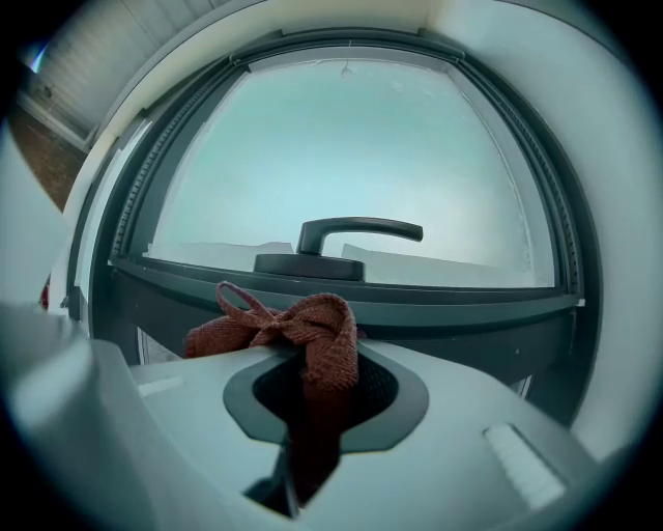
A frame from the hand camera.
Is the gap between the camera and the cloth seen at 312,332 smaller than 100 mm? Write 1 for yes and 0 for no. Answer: 1
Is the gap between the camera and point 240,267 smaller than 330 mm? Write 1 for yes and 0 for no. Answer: 1
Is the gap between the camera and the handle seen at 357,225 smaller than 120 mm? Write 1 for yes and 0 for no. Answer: 0
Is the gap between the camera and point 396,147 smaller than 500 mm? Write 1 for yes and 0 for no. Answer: 1
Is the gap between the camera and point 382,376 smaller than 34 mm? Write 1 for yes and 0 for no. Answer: 0
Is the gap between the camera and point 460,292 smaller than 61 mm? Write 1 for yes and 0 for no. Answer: 0
